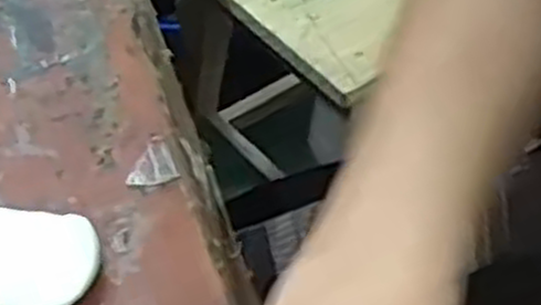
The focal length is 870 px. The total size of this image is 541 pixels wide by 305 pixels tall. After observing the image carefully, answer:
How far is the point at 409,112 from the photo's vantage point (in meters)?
0.306

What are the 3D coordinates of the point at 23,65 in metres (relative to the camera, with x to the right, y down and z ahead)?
(-0.128, -0.045, 0.440)

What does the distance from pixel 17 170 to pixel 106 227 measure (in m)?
0.054

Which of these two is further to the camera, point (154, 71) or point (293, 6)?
point (293, 6)

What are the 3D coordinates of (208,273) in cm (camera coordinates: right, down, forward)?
(-2.7, 5.2, 37.8)

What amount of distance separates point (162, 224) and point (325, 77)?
380 millimetres

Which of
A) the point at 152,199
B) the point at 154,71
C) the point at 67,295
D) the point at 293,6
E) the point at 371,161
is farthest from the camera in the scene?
the point at 293,6

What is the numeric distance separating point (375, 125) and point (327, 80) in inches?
17.12

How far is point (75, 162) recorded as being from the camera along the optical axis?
408mm

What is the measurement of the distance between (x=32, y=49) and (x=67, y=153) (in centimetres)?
7.2

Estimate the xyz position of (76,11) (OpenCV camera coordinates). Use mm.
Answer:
(-106, -77, 467)

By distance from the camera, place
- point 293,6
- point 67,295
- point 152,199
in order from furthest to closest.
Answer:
point 293,6, point 152,199, point 67,295

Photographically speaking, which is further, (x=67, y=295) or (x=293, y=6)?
(x=293, y=6)

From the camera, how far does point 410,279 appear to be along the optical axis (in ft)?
0.896

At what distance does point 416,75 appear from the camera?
0.314 m

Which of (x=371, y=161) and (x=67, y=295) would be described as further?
(x=67, y=295)

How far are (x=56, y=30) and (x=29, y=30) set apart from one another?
1.5 centimetres

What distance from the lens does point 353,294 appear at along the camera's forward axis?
270 mm

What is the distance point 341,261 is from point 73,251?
0.133 metres

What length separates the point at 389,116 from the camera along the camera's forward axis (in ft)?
1.016

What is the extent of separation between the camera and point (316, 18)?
2.555ft

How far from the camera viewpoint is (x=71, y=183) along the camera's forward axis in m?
0.402

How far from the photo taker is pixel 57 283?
1.162 ft
